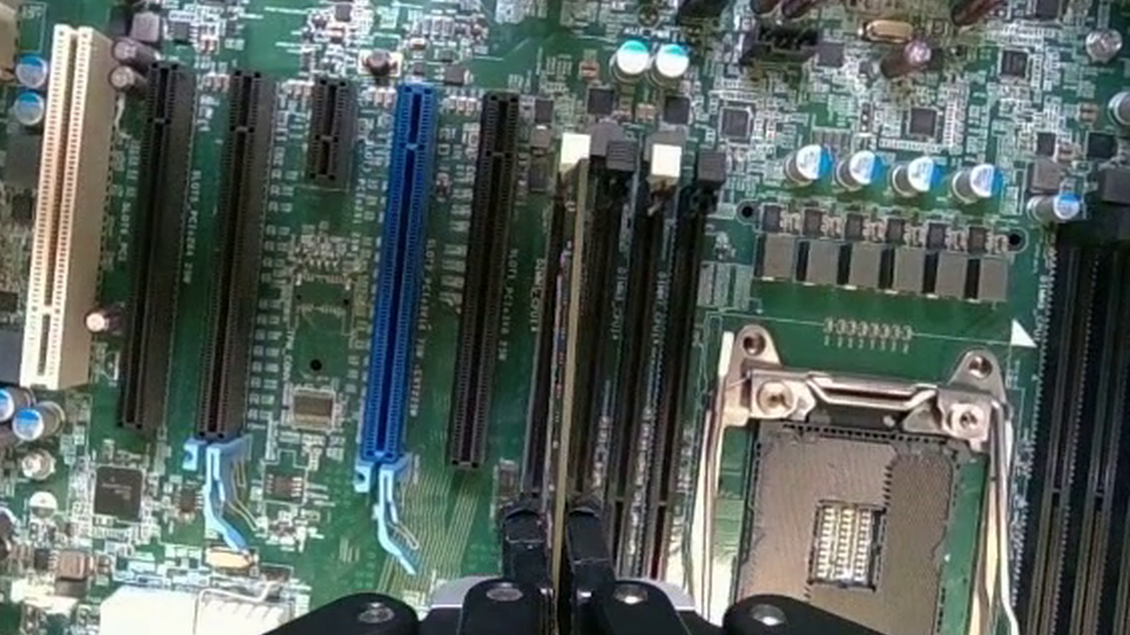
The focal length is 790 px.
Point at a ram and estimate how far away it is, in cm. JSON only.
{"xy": [557, 340], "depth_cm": 19.4}
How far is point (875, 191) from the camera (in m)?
0.196
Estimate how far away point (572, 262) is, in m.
0.180
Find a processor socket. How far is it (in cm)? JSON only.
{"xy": [849, 511], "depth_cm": 19.5}
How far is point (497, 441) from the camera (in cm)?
19.9
